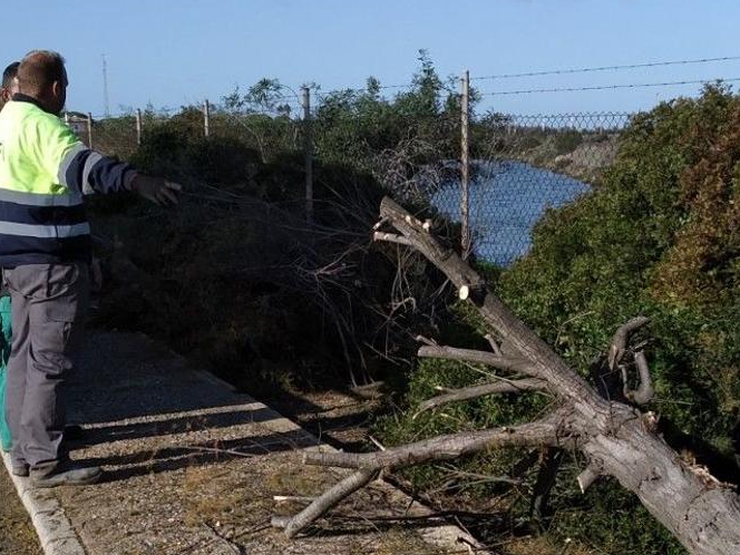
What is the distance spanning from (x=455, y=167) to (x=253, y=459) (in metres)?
3.97

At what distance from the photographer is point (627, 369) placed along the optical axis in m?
5.95

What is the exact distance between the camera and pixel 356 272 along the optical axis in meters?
9.28

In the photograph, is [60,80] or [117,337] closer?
[60,80]

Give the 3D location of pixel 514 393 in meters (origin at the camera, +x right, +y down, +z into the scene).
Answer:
(0.68, 0.55, 6.34)

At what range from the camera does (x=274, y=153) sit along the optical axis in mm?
12873

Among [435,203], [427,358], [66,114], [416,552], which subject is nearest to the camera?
[416,552]

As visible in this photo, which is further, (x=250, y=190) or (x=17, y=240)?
(x=250, y=190)

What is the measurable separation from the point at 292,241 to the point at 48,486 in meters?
3.41

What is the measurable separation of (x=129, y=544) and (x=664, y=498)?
2.25 meters

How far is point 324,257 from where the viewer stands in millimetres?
9291

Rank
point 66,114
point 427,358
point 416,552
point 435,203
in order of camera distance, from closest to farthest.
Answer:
point 416,552
point 427,358
point 435,203
point 66,114

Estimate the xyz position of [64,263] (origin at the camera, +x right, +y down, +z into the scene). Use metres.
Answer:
(-1.45, -0.07, 6.28)

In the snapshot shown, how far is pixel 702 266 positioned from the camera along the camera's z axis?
6822 millimetres

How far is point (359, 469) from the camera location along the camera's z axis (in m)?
5.62

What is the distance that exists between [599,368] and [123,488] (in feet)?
7.89

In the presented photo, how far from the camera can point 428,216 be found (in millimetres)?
10084

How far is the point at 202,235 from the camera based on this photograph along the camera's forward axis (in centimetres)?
1040

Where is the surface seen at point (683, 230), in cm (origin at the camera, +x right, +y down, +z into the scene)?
(166, -25, 712)

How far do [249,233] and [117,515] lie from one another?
3.82 meters

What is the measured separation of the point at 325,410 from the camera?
899 cm

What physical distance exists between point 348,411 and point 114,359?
217 centimetres

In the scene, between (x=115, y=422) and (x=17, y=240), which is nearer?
(x=17, y=240)
